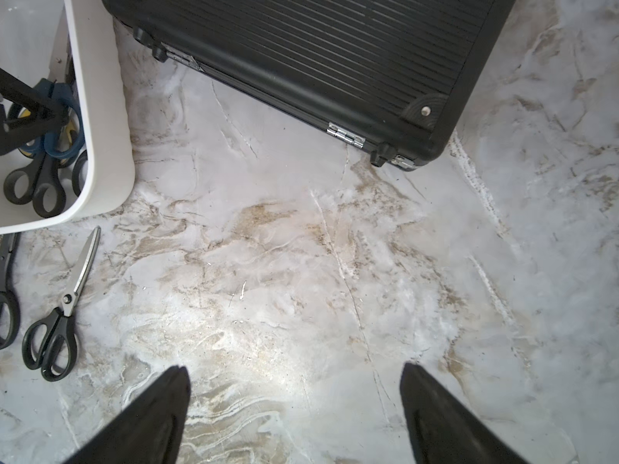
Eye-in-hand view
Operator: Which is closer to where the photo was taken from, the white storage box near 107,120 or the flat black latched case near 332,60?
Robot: The flat black latched case
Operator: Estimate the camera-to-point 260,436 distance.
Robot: ~27.4 cm
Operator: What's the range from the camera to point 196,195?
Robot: ~26.5 cm
